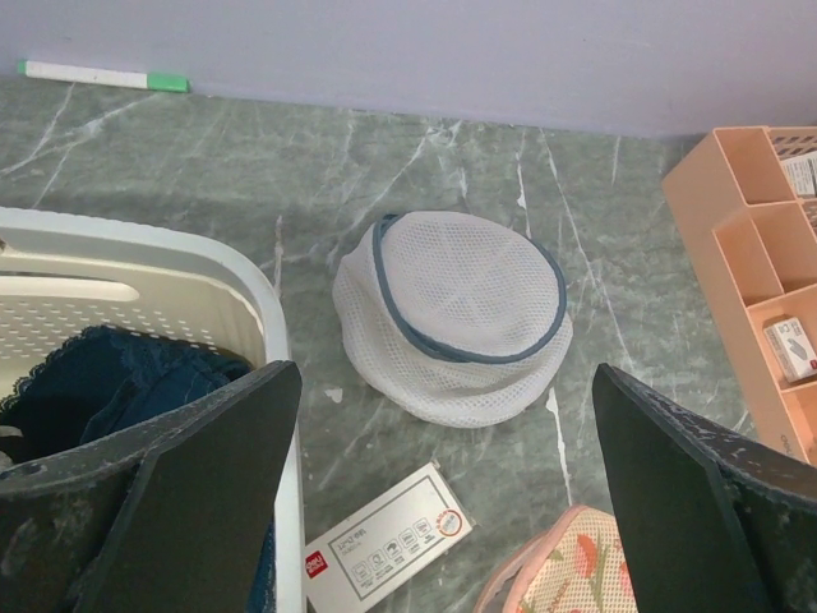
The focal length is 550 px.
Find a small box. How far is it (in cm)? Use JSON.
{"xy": [789, 341], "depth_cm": 50.1}
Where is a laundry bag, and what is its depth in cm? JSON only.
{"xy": [447, 286], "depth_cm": 43.6}
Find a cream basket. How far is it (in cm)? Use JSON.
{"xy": [37, 275], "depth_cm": 25.4}
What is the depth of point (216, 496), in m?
0.102
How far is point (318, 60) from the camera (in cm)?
46.4
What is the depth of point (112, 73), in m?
0.455
